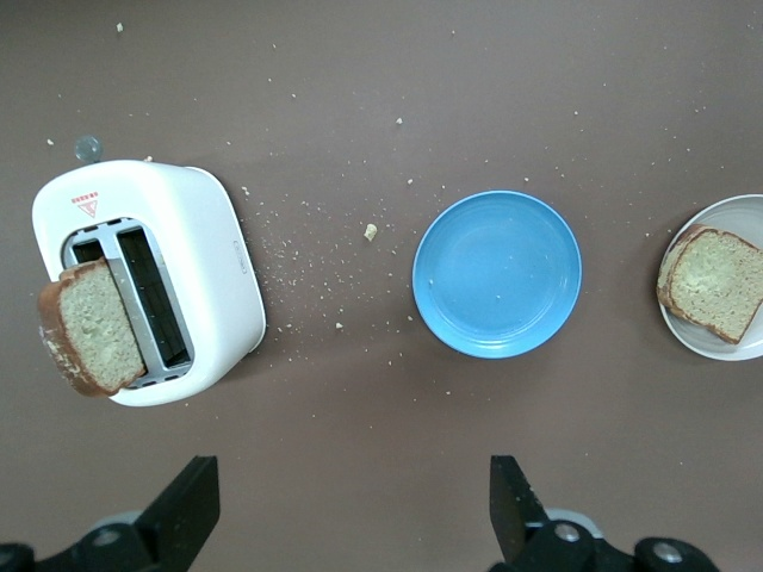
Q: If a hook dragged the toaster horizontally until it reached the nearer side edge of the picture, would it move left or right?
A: left
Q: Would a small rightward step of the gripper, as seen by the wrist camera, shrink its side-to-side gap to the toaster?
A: no
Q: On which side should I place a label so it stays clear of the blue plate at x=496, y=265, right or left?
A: left
